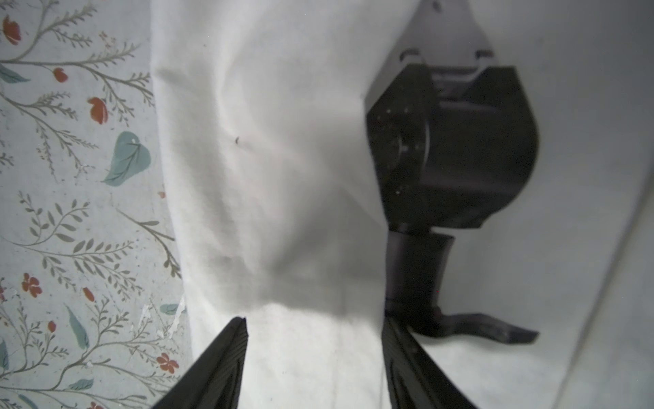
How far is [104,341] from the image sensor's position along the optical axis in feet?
0.482

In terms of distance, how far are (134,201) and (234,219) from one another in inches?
2.24

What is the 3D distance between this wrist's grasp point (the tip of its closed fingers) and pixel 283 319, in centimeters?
2.1

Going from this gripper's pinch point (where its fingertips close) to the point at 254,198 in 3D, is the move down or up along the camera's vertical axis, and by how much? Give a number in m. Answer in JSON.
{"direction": "up", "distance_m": 0.051}

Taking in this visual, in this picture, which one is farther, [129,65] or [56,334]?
[56,334]

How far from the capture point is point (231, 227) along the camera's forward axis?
10.4 cm

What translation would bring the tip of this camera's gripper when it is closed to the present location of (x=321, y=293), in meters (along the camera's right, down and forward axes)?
(0.004, -0.012, 0.007)

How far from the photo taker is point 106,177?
116 mm

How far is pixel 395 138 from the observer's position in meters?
0.078

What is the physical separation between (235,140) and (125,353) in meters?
0.152

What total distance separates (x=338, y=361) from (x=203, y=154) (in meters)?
0.107

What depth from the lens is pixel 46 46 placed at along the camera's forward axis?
0.354 feet

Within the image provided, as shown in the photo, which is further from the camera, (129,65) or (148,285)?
(148,285)

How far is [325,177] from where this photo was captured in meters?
0.089

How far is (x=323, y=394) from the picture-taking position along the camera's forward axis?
0.114m

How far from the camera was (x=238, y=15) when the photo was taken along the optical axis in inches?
3.26

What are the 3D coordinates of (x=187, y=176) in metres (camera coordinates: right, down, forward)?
(-0.057, -0.010, 0.103)

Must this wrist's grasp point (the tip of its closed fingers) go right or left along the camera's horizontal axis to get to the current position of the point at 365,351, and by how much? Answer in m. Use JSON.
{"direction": "right", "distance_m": 0.023}

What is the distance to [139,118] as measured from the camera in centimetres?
10.4

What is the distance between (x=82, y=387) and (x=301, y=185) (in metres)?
0.217

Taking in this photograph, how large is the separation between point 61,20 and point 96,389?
0.694 feet

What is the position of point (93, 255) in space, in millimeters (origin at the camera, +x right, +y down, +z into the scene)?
(-127, 30, 131)

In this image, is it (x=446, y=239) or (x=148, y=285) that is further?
(x=148, y=285)

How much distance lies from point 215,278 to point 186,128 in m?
0.066

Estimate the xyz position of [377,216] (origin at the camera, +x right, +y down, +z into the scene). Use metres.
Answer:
(0.023, 0.006, 0.086)

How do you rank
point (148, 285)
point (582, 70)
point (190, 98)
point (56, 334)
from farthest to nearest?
point (56, 334)
point (148, 285)
point (190, 98)
point (582, 70)

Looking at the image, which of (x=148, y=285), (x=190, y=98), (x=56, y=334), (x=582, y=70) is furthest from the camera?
(x=56, y=334)
